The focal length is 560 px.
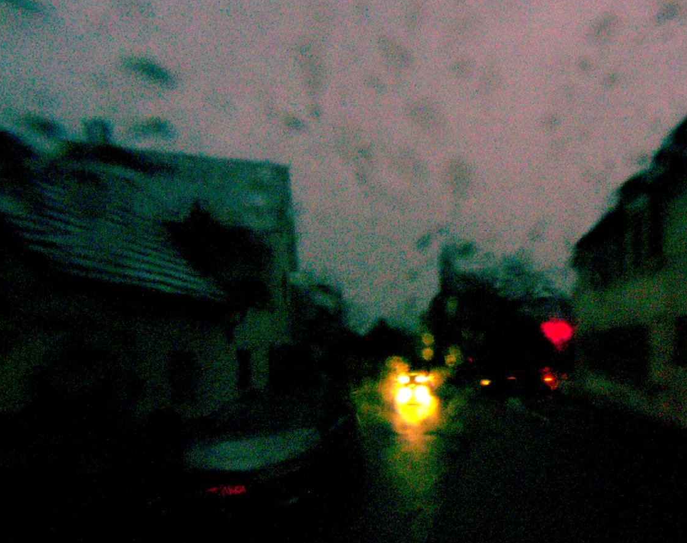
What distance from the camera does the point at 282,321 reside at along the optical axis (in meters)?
23.6

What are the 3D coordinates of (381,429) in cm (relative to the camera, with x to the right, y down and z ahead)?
(109, 498, 1801)

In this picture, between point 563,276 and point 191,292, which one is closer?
point 191,292

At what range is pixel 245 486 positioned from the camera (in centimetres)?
654

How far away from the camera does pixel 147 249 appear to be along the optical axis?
15.5m

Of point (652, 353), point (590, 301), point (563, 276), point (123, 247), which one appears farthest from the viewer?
point (590, 301)

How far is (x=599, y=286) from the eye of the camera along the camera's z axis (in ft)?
63.4

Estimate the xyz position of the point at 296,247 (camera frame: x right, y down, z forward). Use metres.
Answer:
(-1.92, -1.00, 27.91)

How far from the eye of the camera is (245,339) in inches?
716

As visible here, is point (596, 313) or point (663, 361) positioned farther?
point (596, 313)

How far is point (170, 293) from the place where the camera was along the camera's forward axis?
14063 mm

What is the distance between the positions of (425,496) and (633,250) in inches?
416

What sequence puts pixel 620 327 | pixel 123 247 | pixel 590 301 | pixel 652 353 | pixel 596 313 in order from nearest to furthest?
pixel 652 353 < pixel 123 247 < pixel 620 327 < pixel 596 313 < pixel 590 301

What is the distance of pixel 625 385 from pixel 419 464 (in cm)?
819

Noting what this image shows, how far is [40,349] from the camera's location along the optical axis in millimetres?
10785

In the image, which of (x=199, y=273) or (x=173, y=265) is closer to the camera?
(x=173, y=265)

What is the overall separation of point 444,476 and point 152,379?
722cm

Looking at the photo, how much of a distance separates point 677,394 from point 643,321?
3.27 meters

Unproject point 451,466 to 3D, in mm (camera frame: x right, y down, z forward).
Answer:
(1844, 3486, 9762)

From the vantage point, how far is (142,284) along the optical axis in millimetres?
13335

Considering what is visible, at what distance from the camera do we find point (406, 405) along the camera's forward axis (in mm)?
29310

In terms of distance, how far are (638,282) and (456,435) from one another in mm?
6514

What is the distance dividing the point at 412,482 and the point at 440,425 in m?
9.53
